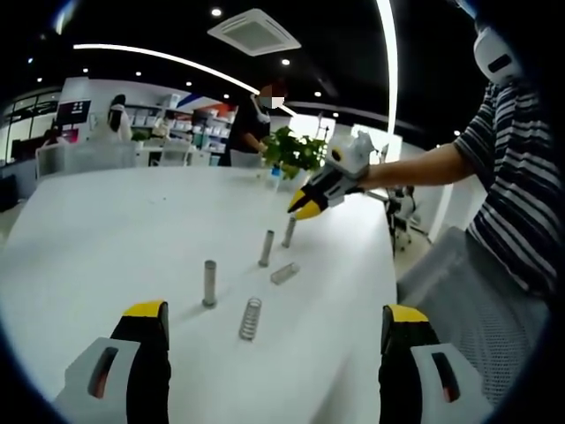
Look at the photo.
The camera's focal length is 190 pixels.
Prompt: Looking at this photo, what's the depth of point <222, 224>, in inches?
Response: 15.5 in

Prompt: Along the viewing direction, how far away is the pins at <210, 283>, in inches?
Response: 6.7 in

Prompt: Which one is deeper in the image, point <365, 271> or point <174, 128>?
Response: Point <174, 128>

